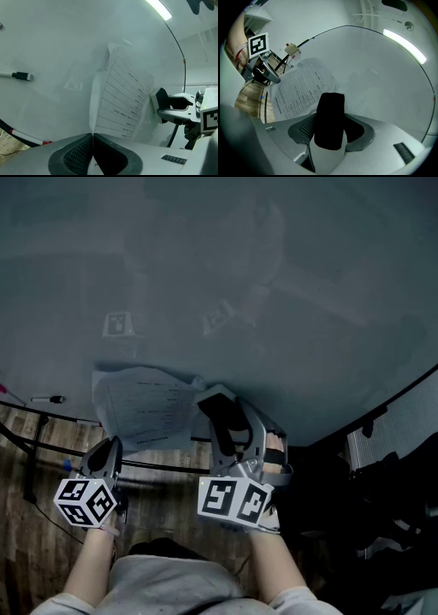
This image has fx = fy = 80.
(1) Report the depth value at pixel (x=39, y=115).
a) 18 cm
b) 10 cm
c) 3 cm
d) 5 cm
Solution: b
(2) How far into the scene is pixel (x=121, y=79), counting from the camera?
a) 30 cm
b) 18 cm
Solution: b
(3) what depth is pixel (x=68, y=66) at
a) 7 cm
b) 26 cm
c) 4 cm
d) 14 cm
Solution: d
(4) distance from pixel (x=68, y=66) to pixel (x=128, y=86)?
a) 5 cm
b) 26 cm
c) 8 cm
d) 14 cm
Solution: d
(5) From this vantage point, how far off is pixel (x=140, y=92)?
a) 21 cm
b) 46 cm
Solution: a
(6) Compare the depth of pixel (x=128, y=86) and pixel (x=110, y=78); which is closer to the camera?
a) pixel (x=110, y=78)
b) pixel (x=128, y=86)
Solution: a
(7) Can you tell how far pixel (x=145, y=130) is from the camera?
a) 50 cm
b) 23 cm
Solution: b
(8) How far is pixel (x=121, y=79) away from pixel (x=140, y=92)?
a) 36 cm
b) 7 cm
c) 16 cm
Solution: b
